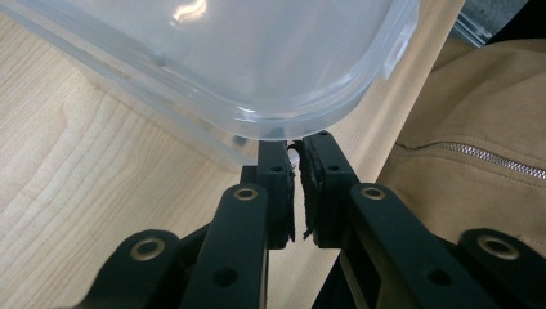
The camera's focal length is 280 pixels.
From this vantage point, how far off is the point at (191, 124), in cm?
23.3 centimeters
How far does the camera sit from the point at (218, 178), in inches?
9.1 inches
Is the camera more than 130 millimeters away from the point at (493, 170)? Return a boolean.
true
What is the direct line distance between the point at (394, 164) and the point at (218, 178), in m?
0.175 meters
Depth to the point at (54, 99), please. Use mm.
213 millimeters
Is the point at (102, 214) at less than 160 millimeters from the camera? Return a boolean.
false
